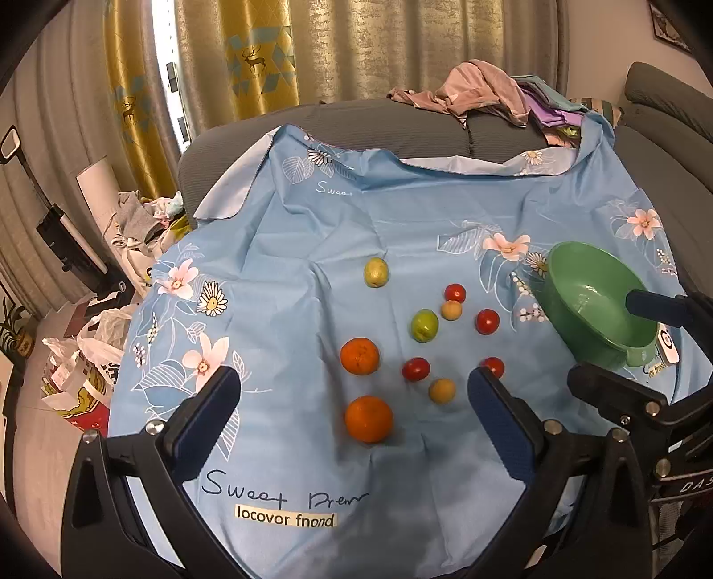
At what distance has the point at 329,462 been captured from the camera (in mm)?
209

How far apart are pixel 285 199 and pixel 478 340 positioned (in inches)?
17.74

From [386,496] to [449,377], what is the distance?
14.7cm

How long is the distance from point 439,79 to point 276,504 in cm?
130.8

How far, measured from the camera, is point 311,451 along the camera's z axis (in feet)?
0.746

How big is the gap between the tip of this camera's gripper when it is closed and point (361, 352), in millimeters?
149

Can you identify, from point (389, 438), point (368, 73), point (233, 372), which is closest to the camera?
point (233, 372)

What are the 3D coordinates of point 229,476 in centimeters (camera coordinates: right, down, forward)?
(-12.7, 18.5, 20.3)

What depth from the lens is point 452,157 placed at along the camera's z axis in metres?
0.595

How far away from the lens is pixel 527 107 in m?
0.497

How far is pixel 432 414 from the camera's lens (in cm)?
25.0

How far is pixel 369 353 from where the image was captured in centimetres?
27.8

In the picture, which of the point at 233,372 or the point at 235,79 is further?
the point at 235,79

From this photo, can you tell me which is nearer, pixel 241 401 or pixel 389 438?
pixel 389 438

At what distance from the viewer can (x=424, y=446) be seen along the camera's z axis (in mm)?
202

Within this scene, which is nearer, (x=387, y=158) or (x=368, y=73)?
(x=387, y=158)

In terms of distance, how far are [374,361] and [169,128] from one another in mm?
1049

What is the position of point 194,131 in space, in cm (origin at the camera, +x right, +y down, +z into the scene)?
(-60.0, -59.0, 74.7)

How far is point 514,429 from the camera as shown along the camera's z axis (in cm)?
6.7

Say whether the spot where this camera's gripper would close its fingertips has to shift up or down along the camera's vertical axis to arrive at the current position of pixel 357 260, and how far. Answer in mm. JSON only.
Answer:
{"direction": "up", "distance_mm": 79}

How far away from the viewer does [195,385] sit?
0.920ft

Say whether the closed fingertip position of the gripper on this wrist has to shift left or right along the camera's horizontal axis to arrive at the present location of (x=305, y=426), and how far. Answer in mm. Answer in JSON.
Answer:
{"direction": "left", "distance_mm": 52}

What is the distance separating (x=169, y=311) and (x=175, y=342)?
59 millimetres

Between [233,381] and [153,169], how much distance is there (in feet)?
3.836

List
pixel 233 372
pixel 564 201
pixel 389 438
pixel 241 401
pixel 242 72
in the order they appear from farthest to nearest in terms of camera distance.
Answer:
pixel 242 72, pixel 564 201, pixel 241 401, pixel 389 438, pixel 233 372

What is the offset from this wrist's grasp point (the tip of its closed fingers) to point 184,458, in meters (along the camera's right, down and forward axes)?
(-0.051, 0.015, -0.073)

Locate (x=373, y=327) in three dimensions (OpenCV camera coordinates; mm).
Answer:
(19, 45, 338)
